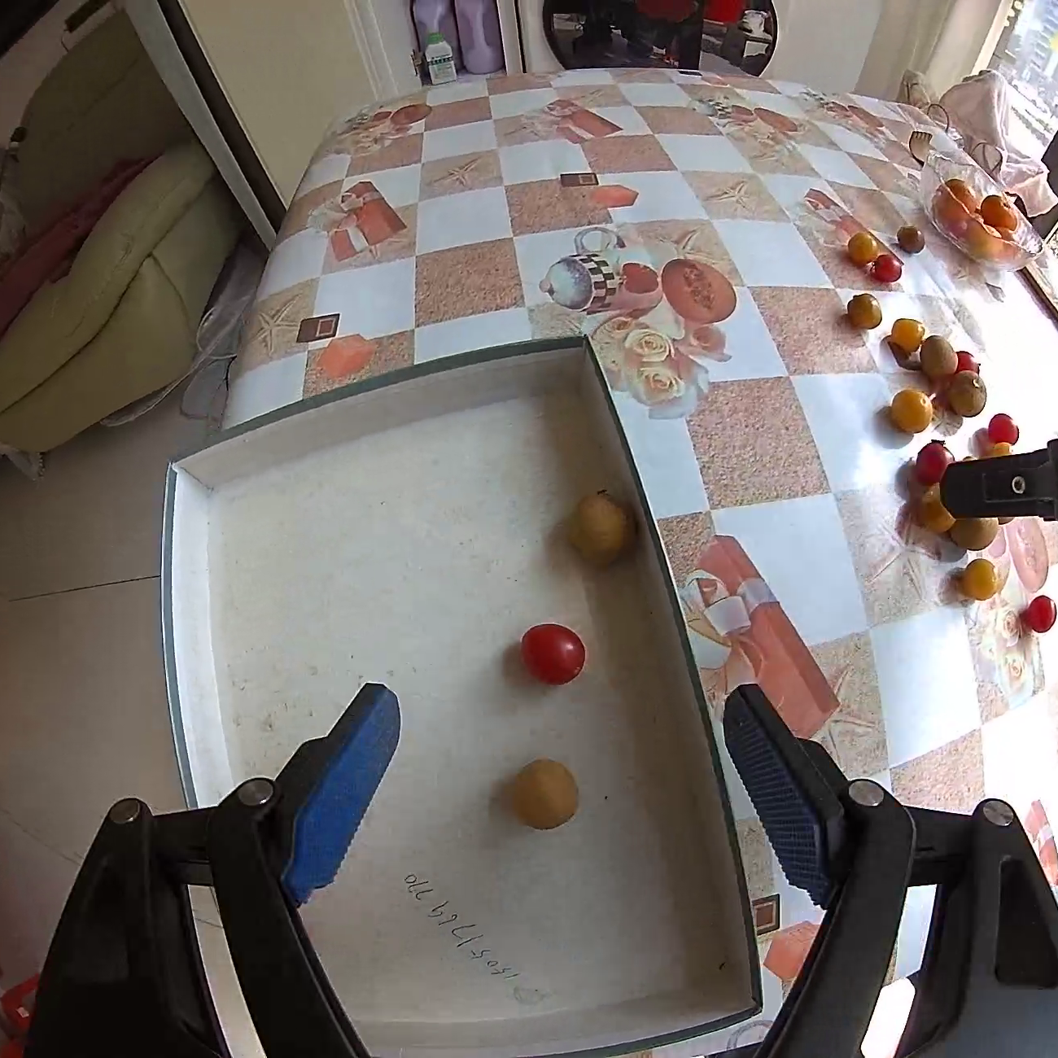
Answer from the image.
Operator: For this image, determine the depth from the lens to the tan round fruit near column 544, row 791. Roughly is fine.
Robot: Approximately 6 in.
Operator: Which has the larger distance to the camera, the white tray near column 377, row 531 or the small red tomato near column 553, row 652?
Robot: I think the white tray.
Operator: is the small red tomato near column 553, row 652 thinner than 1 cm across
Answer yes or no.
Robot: no
